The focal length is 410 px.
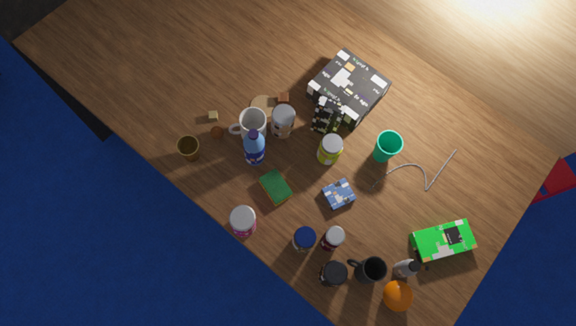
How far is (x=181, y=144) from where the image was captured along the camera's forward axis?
49.03 inches

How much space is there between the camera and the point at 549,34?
1.084 metres

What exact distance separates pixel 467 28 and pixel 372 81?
1.044 ft

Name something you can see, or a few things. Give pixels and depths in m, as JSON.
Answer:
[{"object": "can", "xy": [282, 121], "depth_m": 1.234}, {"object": "box", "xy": [327, 115], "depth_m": 1.218}, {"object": "bottle", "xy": [406, 268], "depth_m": 1.108}, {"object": "mug", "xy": [250, 121], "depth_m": 1.342}]

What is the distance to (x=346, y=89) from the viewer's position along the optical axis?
1312mm

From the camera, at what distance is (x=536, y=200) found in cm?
205.1

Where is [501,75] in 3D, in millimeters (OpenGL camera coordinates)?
(671, 276, -1285)

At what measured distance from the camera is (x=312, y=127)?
1330 millimetres

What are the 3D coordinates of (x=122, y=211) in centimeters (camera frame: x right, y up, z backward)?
(-84.6, -24.8, -209.2)

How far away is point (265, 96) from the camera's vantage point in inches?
54.24

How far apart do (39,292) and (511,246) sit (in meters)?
2.371

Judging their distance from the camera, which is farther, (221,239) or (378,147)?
(221,239)

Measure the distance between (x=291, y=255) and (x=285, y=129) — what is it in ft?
1.252

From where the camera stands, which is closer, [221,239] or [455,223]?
[455,223]

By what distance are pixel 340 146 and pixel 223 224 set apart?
1.382 ft

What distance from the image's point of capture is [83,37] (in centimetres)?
142.0

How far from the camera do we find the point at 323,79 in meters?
1.319

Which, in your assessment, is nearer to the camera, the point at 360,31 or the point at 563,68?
the point at 563,68
